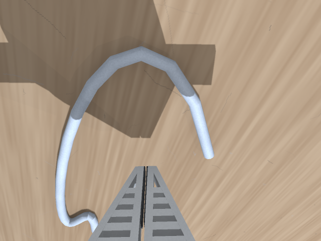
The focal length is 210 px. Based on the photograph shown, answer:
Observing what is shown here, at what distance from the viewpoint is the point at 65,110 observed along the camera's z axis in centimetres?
12.3

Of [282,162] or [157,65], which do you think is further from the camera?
[282,162]

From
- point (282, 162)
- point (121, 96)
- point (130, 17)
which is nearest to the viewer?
point (130, 17)

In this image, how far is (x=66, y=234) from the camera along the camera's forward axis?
0.20 meters

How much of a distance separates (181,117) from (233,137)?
0.04 m

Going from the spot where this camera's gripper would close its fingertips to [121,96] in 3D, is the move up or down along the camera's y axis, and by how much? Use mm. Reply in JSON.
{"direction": "up", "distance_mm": 41}

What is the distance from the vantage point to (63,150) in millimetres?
132

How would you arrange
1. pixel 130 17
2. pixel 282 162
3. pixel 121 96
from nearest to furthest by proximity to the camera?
pixel 130 17 → pixel 121 96 → pixel 282 162

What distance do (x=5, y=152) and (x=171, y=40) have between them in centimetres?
13.2

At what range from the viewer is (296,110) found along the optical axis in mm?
120

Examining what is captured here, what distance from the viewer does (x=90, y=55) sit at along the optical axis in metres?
0.10

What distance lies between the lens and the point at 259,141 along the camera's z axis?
13.4cm

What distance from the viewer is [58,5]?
3.65 inches

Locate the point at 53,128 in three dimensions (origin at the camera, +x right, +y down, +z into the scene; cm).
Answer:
(-6.6, 0.5, 13.1)

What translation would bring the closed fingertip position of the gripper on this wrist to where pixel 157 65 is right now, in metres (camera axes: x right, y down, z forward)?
(0.007, -0.054, -0.021)

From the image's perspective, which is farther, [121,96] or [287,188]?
[287,188]

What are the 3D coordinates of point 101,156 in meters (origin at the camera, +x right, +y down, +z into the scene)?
(-0.040, 0.025, 0.144)

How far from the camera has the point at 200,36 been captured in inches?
3.88

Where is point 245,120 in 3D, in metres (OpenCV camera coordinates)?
(0.050, 0.000, 0.125)

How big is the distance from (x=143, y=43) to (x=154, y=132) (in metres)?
0.05

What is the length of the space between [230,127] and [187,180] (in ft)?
0.17

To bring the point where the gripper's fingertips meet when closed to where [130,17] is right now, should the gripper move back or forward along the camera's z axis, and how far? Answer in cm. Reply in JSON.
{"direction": "back", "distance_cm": 2.6}

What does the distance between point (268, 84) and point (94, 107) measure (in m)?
0.10

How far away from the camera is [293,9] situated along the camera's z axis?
92mm

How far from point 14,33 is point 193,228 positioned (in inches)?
7.63

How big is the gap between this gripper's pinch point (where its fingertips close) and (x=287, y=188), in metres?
0.11
